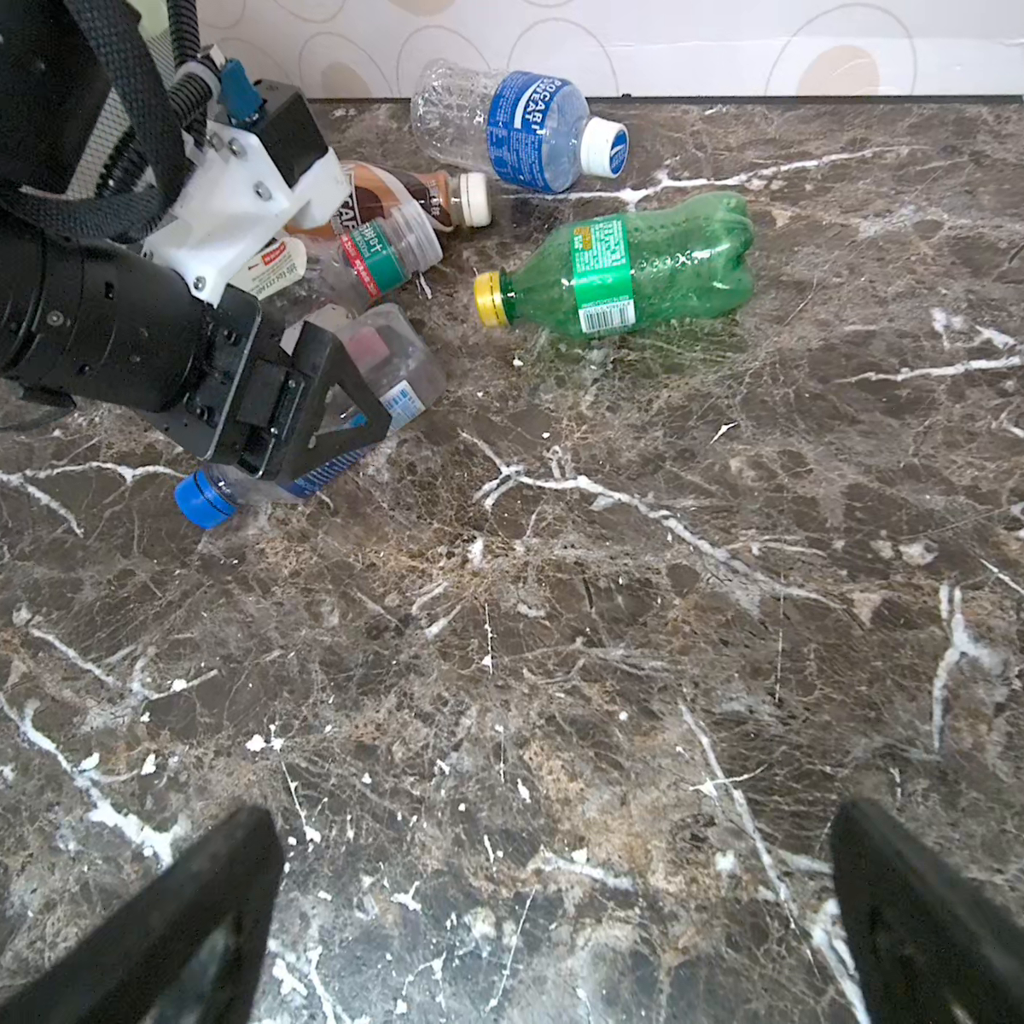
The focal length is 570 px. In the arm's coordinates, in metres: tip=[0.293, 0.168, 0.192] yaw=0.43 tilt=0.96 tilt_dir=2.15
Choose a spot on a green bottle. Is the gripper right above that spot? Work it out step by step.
Green bottle: at (626, 271)
Where the gripper would land: (635, 826)
Gap right in the picture ≈ 0.018 m
Gap up in the picture ≈ 0.249 m
Picture right, in the arm's axes = (cos(yaw), sin(yaw)) = (cos(0.43), sin(0.43)) = (0.909, 0.417)
Picture up, in the arm's axes = (-sin(yaw), cos(yaw)) = (-0.417, 0.909)
Move = gap right × picture right + gap up × picture up = 0.018 × (0.909, 0.417) + 0.249 × (-0.417, 0.909) = (-0.087, 0.234) m
Target = tip + move = (0.293, 0.168) + (-0.087, 0.234) = (0.206, 0.402) m
Distance to move = √((-0.087)² + 0.234²) = 0.250 m
Lined up (within 0.02 m)? 0.250 ≥ 0.02, so no
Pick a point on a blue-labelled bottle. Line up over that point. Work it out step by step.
Blue-labelled bottle: at (398, 368)
Where the gripper would land: (635, 826)
Gap right in the picture ≈ -0.121 m
Gap up in the picture ≈ 0.227 m
Picture right, in the arm's axes = (cos(yaw), sin(yaw)) = (cos(0.43), sin(0.43)) = (0.909, 0.417)
Picture up, in the arm's axes = (-sin(yaw), cos(yaw)) = (-0.417, 0.909)
Move = gap right × picture right + gap up × picture up = -0.121 × (0.909, 0.417) + 0.227 × (-0.417, 0.909) = (-0.205, 0.156) m
Target = tip + move = (0.293, 0.168) + (-0.205, 0.156) = (0.088, 0.324) m
Distance to move = √((-0.205)² + 0.156²) = 0.258 m
Already lined up (within 0.02 m)? 0.258 ≥ 0.02, so no
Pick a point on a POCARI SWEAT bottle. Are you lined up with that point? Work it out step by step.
POCARI SWEAT bottle: at (513, 125)
Where the gripper would land: (635, 826)
Gap right in the picture ≈ -0.050 m
Gap up in the picture ≈ 0.386 m
Picture right, in the arm's axes = (cos(yaw), sin(yaw)) = (cos(0.43), sin(0.43)) = (0.909, 0.417)
Picture up, in the arm's axes = (-sin(yaw), cos(yaw)) = (-0.417, 0.909)
Move = gap right × picture right + gap up × picture up = -0.050 × (0.909, 0.417) + 0.386 × (-0.417, 0.909) = (-0.206, 0.330) m
Target = tip + move = (0.293, 0.168) + (-0.206, 0.330) = (0.087, 0.498) m
Distance to move = √((-0.206)² + 0.330²) = 0.389 m
Lined up (within 0.02 m)? 0.389 ≥ 0.02, so no
